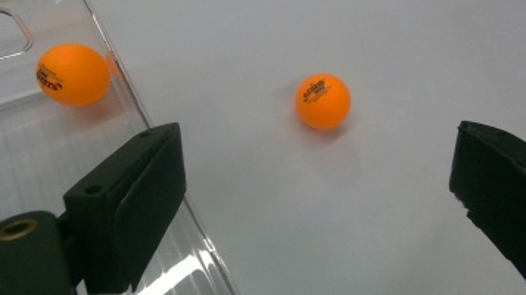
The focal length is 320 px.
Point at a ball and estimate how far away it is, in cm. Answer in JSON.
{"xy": [323, 101], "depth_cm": 21.6}
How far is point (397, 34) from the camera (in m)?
0.32
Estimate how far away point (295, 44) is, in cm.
29.3
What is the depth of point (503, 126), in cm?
27.5
